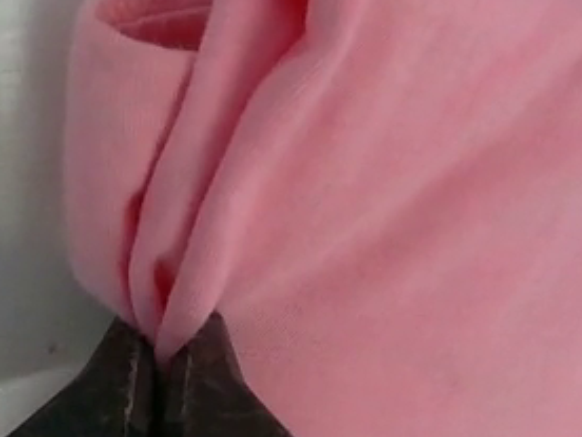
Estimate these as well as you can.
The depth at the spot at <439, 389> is 199 mm.
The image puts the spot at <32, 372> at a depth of 142 mm.
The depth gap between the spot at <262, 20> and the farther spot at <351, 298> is 39 mm.
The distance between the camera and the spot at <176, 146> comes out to 128 mm.
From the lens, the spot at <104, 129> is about 123 mm away.
